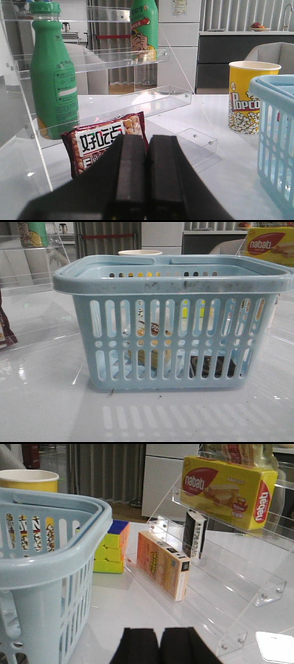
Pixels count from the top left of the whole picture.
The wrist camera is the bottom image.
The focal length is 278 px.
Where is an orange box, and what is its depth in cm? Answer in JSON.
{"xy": [161, 562], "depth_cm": 51.9}
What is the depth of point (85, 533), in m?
0.276
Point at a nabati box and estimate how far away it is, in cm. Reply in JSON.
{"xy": [226, 489], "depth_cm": 46.9}
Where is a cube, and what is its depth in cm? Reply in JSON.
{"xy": [110, 546], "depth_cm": 55.5}
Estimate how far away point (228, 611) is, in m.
0.501
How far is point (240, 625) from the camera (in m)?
0.465
